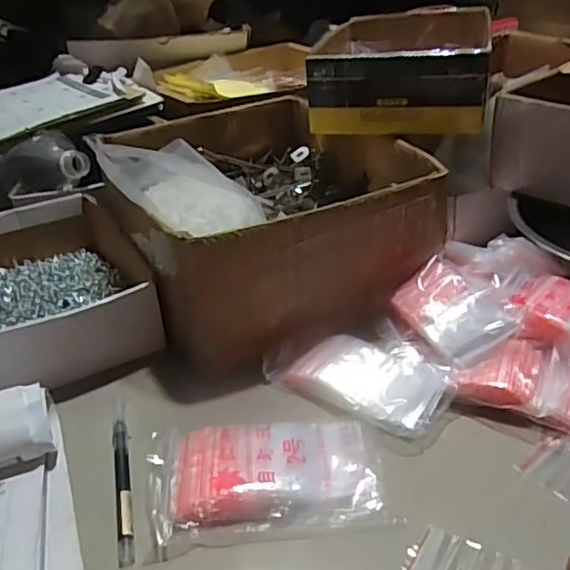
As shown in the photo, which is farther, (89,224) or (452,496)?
(89,224)

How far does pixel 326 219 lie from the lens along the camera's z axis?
46.8cm

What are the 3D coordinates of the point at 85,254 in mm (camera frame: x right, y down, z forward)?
(-223, -34, 678)

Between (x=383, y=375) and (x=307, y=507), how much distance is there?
11.8 cm

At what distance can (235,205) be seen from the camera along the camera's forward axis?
19.57 inches

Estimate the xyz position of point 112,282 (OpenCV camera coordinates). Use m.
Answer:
(-0.168, -0.002, 0.591)

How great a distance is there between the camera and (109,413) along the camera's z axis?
0.456 metres

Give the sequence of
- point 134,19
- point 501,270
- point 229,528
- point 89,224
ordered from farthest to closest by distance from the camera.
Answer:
point 134,19, point 89,224, point 501,270, point 229,528

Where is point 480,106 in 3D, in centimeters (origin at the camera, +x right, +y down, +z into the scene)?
(18.5, -16.8, 57.3)

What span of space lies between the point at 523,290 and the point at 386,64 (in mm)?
253

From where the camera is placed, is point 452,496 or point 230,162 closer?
point 452,496

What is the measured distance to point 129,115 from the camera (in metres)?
0.787

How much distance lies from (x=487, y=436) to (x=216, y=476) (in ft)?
0.604

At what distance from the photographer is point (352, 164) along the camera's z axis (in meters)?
0.702

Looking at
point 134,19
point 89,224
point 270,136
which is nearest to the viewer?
point 89,224

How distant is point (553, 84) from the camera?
1.987ft

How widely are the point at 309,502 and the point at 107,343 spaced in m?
0.218

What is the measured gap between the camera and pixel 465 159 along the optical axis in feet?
2.251

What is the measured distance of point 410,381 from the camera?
1.438 feet

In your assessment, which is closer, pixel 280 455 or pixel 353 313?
pixel 280 455

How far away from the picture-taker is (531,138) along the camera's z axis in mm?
555

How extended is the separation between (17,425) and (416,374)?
0.276 meters

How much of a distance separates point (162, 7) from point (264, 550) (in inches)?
36.15
